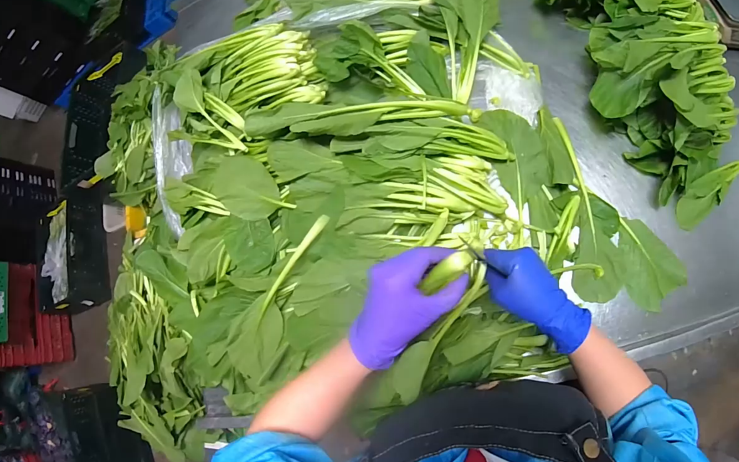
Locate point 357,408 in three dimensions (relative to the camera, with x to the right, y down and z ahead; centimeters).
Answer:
(-1.4, 22.4, 44.8)

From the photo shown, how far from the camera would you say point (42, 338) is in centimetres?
146.0

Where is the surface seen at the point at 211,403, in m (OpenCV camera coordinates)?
(-0.295, 0.312, 0.615)

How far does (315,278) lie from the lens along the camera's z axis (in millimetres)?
549

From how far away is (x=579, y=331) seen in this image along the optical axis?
0.35 m

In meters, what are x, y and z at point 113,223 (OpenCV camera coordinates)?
(-1.143, -0.082, 1.451)

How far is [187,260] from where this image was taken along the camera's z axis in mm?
595

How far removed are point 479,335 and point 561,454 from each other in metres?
0.26

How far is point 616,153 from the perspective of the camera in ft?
1.72

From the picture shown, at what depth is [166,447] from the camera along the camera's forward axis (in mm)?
820

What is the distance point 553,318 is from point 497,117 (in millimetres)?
342

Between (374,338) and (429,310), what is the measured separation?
5.6cm

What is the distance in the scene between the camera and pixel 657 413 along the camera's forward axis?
10.44 inches

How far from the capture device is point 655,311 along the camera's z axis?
0.46 metres

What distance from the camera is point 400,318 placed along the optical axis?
0.34 metres

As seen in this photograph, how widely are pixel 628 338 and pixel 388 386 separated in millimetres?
383

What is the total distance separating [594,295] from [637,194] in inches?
7.28
